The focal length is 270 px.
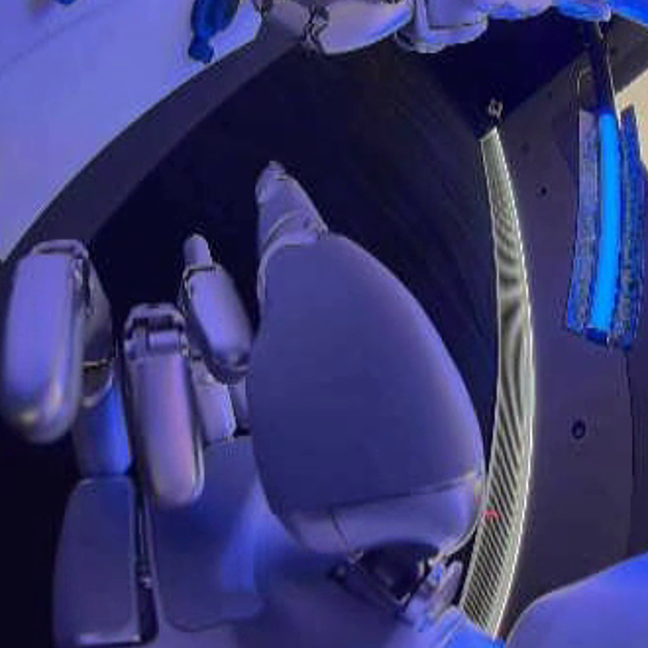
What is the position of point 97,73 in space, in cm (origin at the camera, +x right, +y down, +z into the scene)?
(-14.9, -13.3, 9.9)

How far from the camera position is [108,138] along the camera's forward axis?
0.16 metres

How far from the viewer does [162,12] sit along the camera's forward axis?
116 millimetres

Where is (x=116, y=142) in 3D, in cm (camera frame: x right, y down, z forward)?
(-19.1, -13.3, 17.1)

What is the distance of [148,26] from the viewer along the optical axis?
0.11 m

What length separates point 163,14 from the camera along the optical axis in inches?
4.68

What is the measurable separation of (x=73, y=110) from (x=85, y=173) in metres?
0.07

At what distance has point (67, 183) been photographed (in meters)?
0.13

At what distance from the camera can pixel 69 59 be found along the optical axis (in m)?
0.07

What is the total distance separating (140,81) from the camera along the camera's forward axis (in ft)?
0.49

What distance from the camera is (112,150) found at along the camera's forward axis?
173 millimetres

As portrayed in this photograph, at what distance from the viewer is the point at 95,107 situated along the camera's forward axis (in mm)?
117

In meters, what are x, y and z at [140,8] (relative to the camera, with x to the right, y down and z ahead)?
(-0.119, -0.170, 0.095)

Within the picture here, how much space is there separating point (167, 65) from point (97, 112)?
0.09 meters
